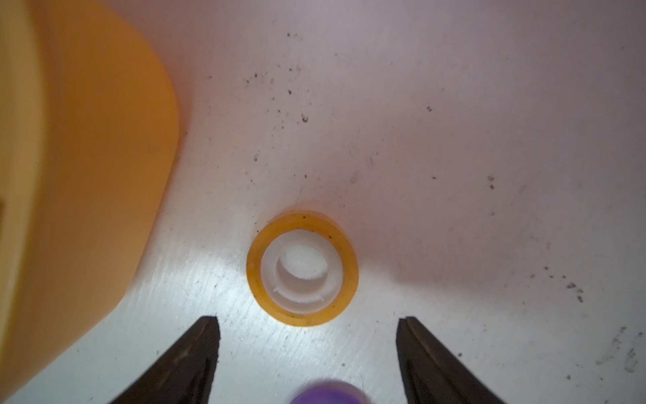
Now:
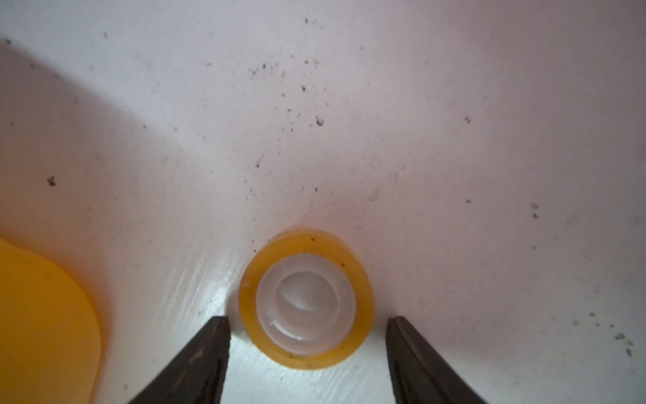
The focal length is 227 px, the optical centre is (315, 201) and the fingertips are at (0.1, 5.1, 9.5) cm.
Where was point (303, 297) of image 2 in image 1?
[299, 266]
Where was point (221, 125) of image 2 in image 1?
[223, 127]
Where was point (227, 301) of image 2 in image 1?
[237, 274]
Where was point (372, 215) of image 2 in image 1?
[354, 194]
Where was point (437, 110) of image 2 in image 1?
[403, 102]
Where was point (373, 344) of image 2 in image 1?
[362, 303]
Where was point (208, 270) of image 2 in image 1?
[220, 250]
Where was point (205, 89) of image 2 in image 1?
[208, 98]
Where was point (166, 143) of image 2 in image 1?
[179, 146]
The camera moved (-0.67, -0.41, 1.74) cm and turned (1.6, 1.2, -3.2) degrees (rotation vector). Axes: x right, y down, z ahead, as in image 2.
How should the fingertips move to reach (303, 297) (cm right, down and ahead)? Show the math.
Match in image 1: (299, 266)
Lens distortion: small
Corrected for the turn = (299, 266) rotated by (-1.6, -1.2, 3.2) degrees = (290, 272)
Disparity in y = 272 - 297 = -25 px
Pixels from centre = 272 - 201 = 71 px
Depth = (focal length * move down - pixels from centre * move ahead) / disparity = (227 * (-0.41) - 71 * 1.74) / (-25) = (-93.07 - 123.54) / (-25) = -216.61 / (-25) = 8.7 cm
Right of the camera ~ -0.4 cm
Down from the camera ~ 3.4 cm
Offset = (right, down, depth) - fingertips = (-0.4, 3.4, 8.7) - (0.1, 5.1, 9.5) = (-0.5, -1.7, -0.8) cm
Would the fingertips close on that exact spot? no
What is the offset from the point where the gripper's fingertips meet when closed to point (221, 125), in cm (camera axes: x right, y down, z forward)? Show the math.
Match in image 1: (223, 127)
Lens distortion: small
Corrected for the turn = (223, 127) rotated by (-1.6, -1.2, 3.2) degrees = (222, 128)
Disparity in y = 128 - 125 = 3 px, too small to triangulate
Estimated depth ~ 8.6 cm
Right of the camera ~ -3.6 cm
Down from the camera ~ -2.7 cm
Offset = (right, down, depth) - fingertips = (-3.6, -2.7, 8.6) - (0.1, 5.1, 9.5) = (-3.7, -7.8, -0.9) cm
Would the fingertips close on that exact spot? no
